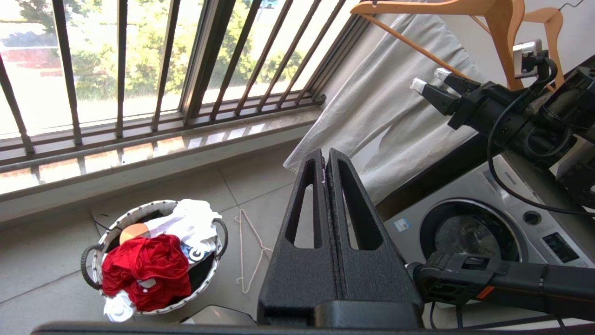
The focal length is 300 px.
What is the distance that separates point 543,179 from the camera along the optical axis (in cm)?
136.1

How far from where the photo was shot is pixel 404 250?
72.03 inches

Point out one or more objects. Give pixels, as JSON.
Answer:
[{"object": "red garment", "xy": [143, 270]}, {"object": "white shirt", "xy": [190, 223]}, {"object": "thin white hanger", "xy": [248, 253]}, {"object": "laundry basket", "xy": [139, 209]}, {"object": "washing machine", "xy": [474, 232]}]
